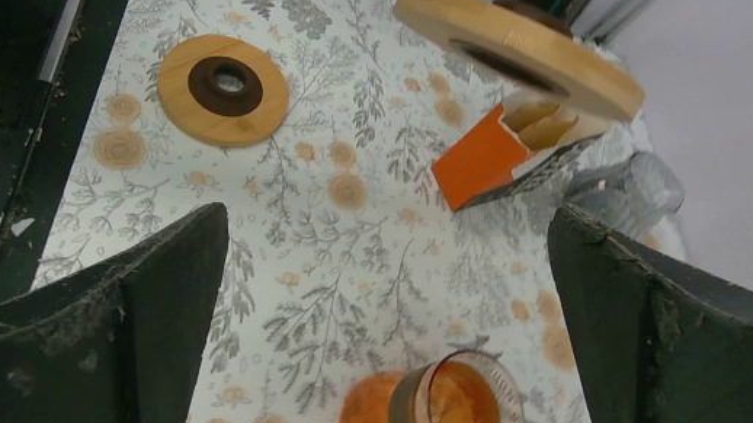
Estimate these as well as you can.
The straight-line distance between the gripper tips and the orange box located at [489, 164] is three hundred ninety-seven millimetres.
